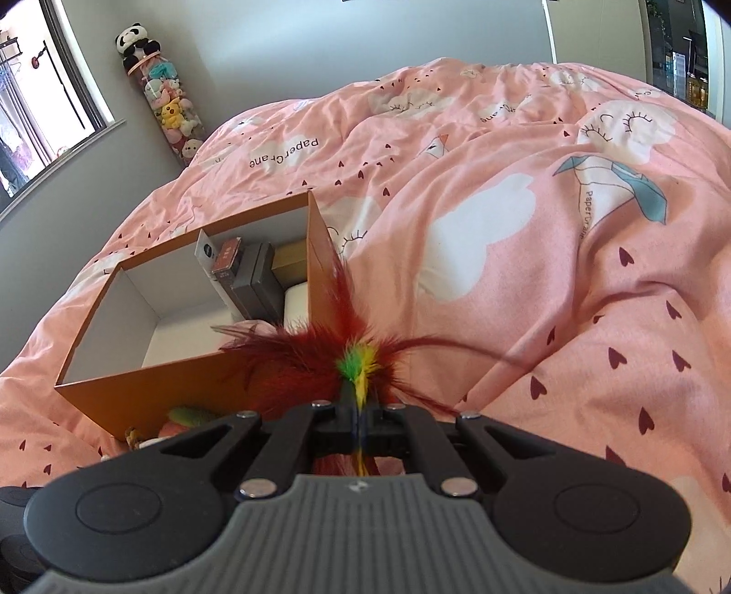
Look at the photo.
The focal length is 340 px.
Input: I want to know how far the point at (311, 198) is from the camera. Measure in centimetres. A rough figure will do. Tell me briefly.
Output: From the viewpoint of this photo, the point at (311, 198) is 35cm away.
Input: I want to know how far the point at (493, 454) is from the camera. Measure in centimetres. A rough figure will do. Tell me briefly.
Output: From the viewpoint of this photo, the point at (493, 454) is 6cm away.
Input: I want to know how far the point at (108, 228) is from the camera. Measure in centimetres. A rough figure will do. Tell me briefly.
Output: From the viewpoint of this photo, the point at (108, 228) is 146cm away.
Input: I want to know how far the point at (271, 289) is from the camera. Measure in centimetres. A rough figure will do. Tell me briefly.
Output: From the viewpoint of this photo, the point at (271, 289) is 36cm away.
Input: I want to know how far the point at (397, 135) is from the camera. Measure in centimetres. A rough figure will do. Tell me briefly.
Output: From the viewpoint of this photo, the point at (397, 135) is 62cm away.
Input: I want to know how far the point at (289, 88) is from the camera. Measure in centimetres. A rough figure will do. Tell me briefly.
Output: From the viewpoint of this photo, the point at (289, 88) is 181cm away.
